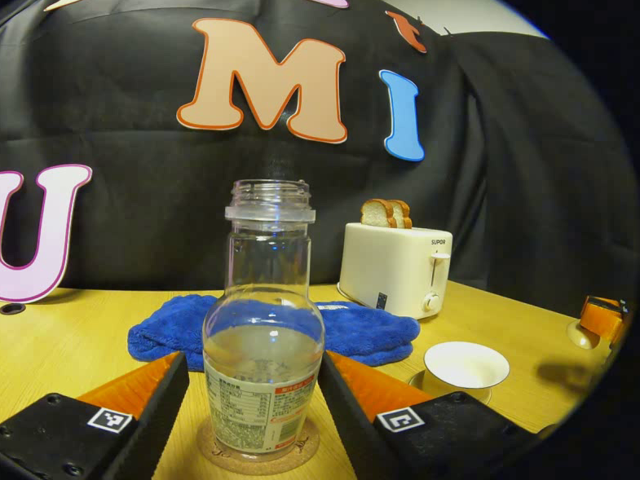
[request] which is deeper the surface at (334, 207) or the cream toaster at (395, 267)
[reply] the surface at (334, 207)
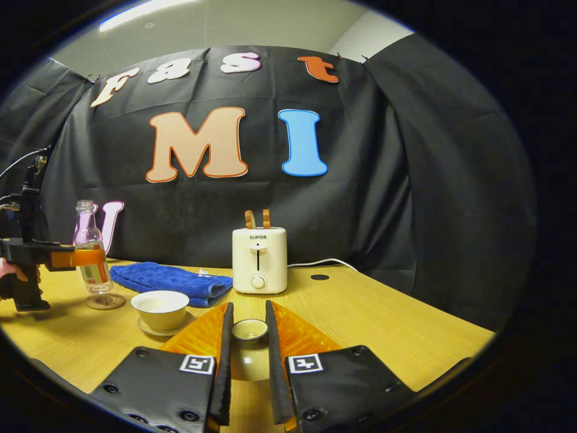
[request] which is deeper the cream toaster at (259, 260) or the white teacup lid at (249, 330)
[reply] the cream toaster
